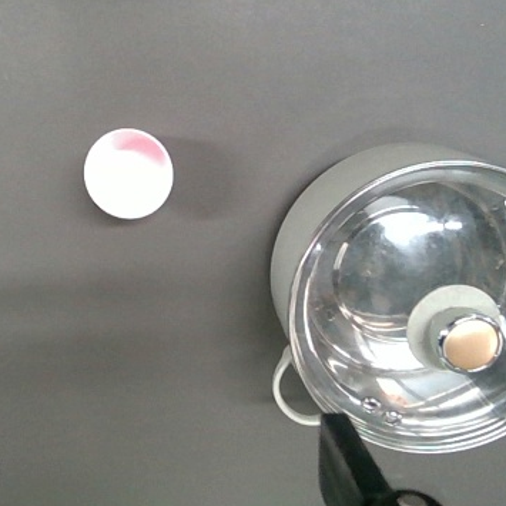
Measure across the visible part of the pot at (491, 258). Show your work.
Real size ~ 24.5 cm
Opposite edges: (407, 449), (454, 152)
Size in the image = sqrt((454 - 407)**2 + (449 - 152)**2) = 301 px
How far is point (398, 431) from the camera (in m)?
0.46
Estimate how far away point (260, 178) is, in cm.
54.8
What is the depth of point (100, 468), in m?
0.64
